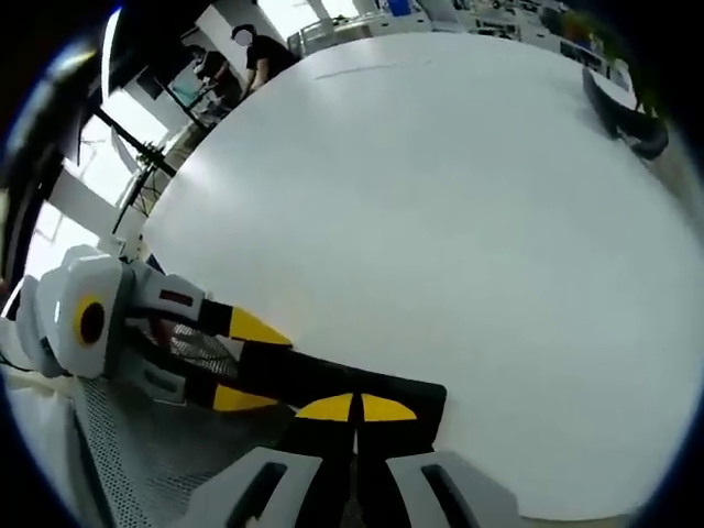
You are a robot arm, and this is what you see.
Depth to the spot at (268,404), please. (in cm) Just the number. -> 14.8
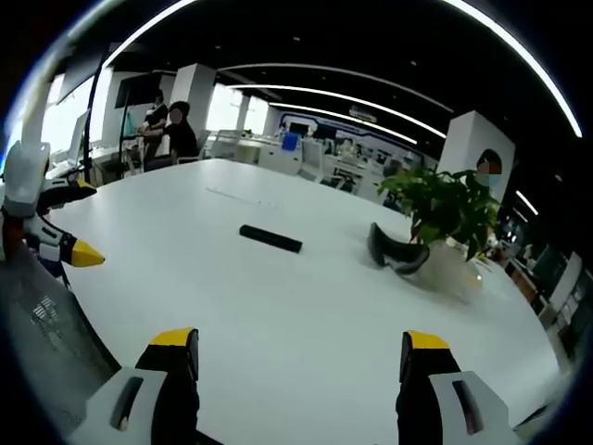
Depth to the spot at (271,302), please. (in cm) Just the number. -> 29.0
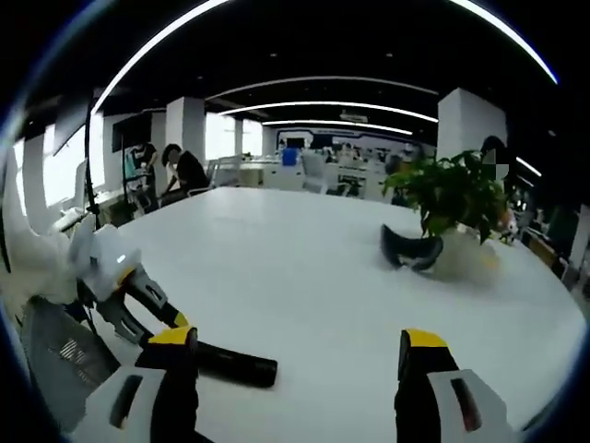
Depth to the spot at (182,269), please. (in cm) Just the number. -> 39.4
